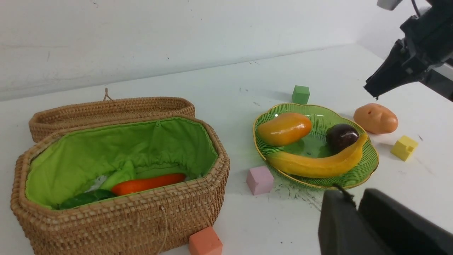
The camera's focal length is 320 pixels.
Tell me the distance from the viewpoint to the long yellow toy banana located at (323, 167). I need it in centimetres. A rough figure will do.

57 centimetres

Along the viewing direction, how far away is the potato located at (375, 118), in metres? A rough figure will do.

0.69 metres

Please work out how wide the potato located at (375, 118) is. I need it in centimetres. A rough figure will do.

6 centimetres

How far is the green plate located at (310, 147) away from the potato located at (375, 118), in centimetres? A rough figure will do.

16 centimetres

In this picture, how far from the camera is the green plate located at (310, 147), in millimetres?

660 millimetres

